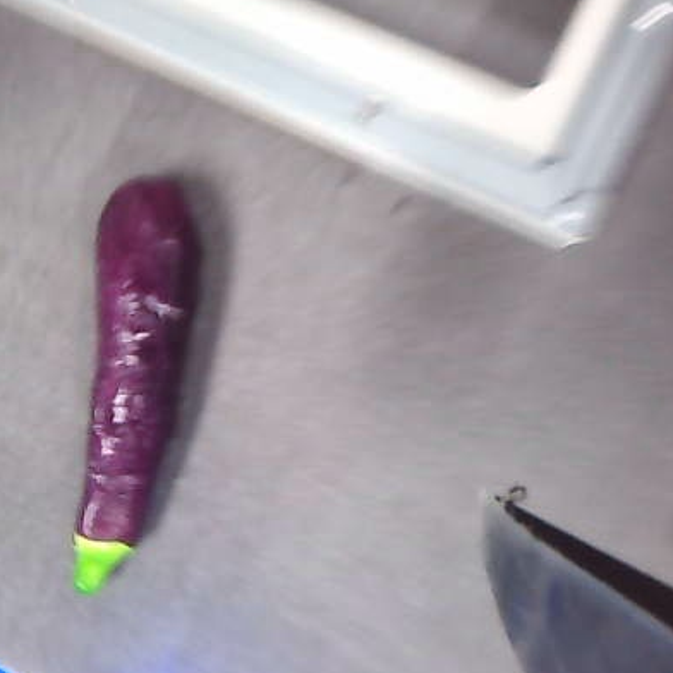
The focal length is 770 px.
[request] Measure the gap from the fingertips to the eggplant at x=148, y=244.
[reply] The eggplant at x=148, y=244 is 18.0 centimeters away.
